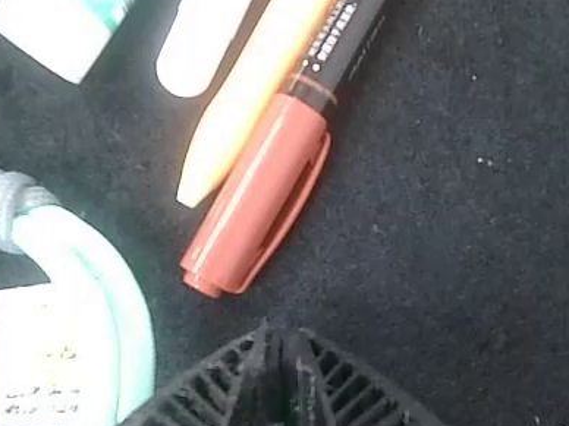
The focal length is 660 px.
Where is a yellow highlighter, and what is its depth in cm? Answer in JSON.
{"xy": [285, 50], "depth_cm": 13.2}
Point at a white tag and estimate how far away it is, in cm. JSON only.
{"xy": [40, 379], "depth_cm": 13.9}
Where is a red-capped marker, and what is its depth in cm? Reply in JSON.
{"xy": [255, 204], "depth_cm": 12.9}
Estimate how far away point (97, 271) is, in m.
0.128
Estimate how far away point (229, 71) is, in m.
0.140
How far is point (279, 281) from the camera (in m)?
0.138
